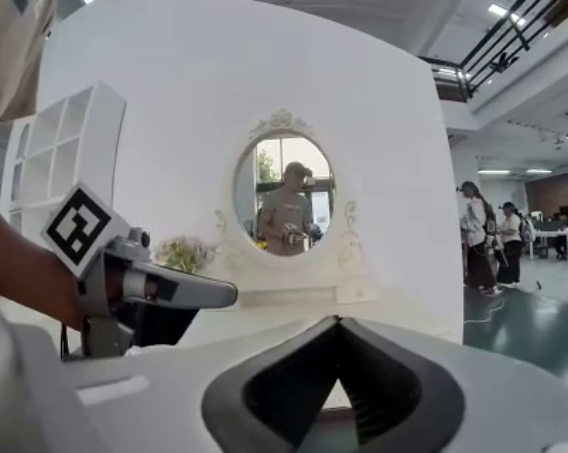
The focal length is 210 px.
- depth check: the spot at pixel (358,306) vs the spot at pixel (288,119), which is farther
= spot at pixel (288,119)
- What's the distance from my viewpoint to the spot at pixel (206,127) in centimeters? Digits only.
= 99.0
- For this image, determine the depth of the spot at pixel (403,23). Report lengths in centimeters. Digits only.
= 262.2
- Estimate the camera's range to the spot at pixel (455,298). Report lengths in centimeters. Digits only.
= 84.8
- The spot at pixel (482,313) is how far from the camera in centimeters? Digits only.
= 159.4
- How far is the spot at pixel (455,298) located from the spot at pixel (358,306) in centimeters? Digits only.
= 60.0
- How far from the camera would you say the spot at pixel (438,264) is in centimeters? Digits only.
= 85.9
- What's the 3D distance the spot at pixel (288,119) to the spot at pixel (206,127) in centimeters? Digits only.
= 40.3
